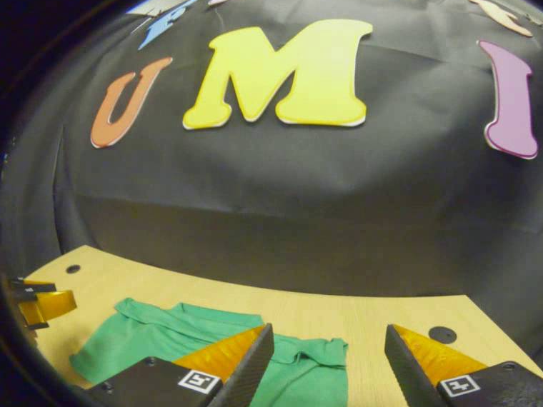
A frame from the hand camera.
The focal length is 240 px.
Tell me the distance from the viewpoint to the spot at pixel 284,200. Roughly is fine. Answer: 0.38 meters.
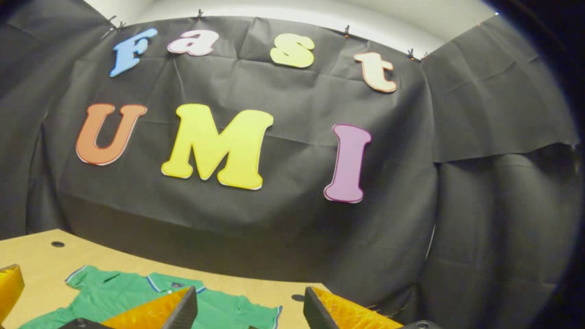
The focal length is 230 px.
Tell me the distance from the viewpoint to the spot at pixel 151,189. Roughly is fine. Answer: 0.62 meters.
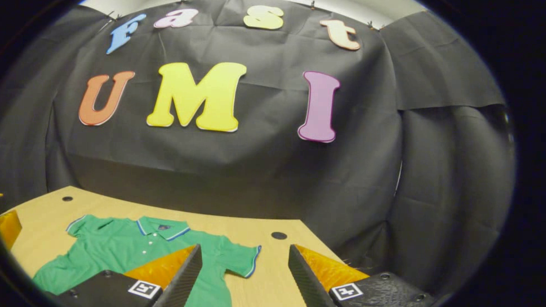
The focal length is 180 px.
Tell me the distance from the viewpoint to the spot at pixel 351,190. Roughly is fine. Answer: 0.67 meters.
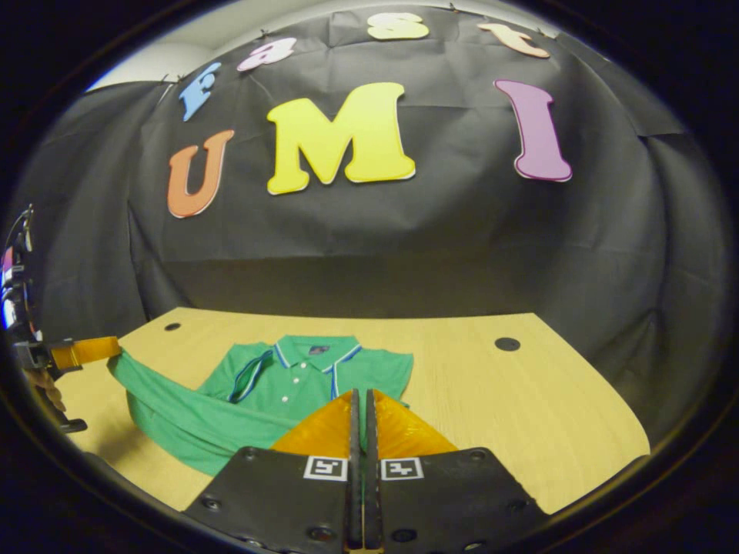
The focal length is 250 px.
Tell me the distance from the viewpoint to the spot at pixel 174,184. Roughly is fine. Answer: 0.57 meters.
